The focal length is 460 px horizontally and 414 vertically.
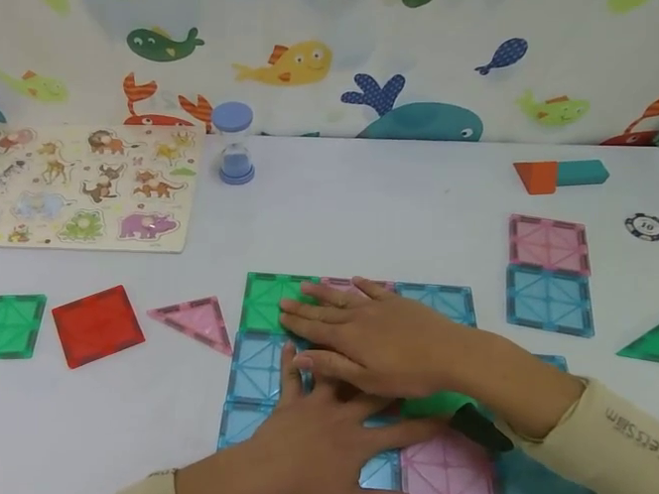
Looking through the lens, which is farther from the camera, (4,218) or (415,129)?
(415,129)

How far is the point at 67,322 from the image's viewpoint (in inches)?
16.50

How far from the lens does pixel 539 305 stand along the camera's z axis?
0.492 metres

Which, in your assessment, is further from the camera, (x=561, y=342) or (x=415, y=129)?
(x=415, y=129)

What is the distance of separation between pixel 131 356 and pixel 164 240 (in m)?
0.150

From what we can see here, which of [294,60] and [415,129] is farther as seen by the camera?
[415,129]

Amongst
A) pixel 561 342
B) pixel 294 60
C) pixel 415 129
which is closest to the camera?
pixel 561 342

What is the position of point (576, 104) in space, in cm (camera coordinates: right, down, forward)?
(27.2, -17.5, 59.7)

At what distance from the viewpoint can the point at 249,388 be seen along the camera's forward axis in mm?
405

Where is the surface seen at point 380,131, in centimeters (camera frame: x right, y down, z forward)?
(6.1, -16.0, 62.3)

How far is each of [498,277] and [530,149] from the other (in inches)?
8.71

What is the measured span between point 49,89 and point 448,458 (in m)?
0.629

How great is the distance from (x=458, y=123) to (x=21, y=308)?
558 millimetres

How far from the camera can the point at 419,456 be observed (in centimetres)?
38.5

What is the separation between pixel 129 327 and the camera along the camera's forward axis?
1.393 ft

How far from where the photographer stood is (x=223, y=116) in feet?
1.585

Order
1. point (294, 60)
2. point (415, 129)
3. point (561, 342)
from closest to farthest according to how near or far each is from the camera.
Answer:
point (561, 342) < point (294, 60) < point (415, 129)

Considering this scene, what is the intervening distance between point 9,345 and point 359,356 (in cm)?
33.3

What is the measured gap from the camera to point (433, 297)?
0.483m

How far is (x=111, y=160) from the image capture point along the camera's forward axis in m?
0.560

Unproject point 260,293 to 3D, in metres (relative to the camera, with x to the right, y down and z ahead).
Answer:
(-0.071, 0.053, 0.467)

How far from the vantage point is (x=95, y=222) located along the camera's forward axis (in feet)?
1.634

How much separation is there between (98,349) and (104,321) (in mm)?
33
